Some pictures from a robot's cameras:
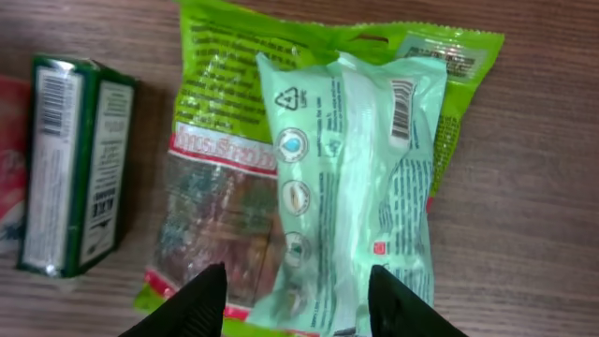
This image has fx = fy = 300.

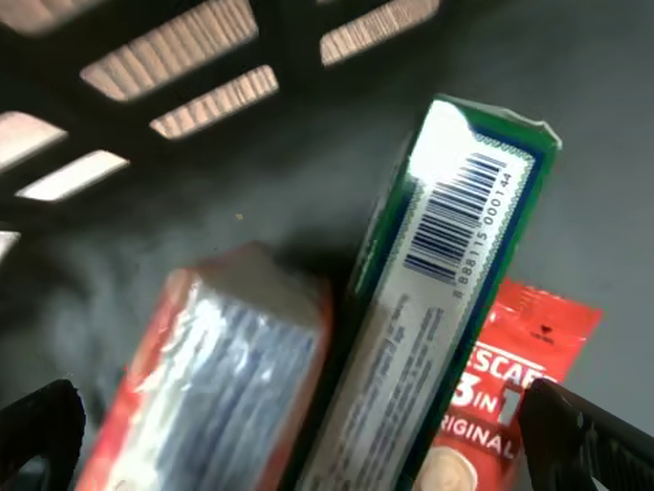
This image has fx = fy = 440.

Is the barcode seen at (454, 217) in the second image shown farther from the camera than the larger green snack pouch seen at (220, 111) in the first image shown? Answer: no
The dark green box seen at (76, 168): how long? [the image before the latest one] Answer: 9.2cm
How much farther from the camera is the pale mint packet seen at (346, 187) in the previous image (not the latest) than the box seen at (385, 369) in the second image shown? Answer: 3.0cm
